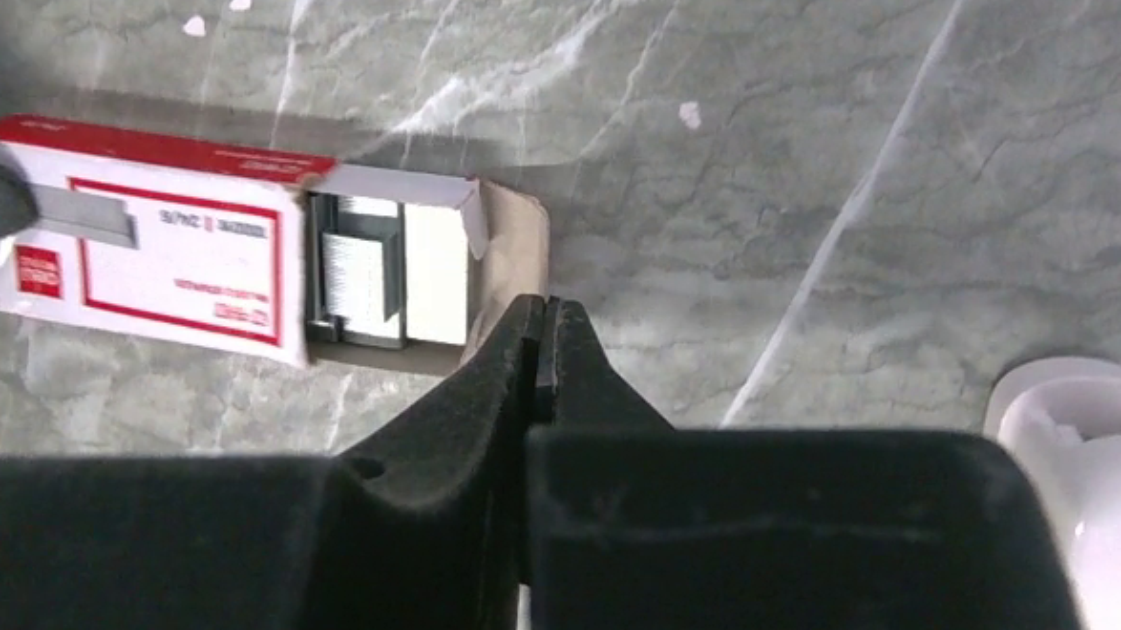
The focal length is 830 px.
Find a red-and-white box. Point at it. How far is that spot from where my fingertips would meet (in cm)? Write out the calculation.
Where the fingertips would meet: at (550, 320), depth ≈ 14.9 cm
Red-and-white box: at (159, 256), depth ≈ 15.4 cm
Forward = object depth − fingertip depth = 15.4 − 14.9 = 0.5 cm
Right of the fingertips ≈ -7.3 cm
Down from the fingertips ≈ -1.1 cm
Straight-line distance = √(forward² + right² + down²) = √(0.5² + (-7.3)² + (-1.1)²) = 7.4 cm
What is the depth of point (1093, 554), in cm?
12.7
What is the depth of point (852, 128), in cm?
14.6
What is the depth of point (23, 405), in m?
0.191
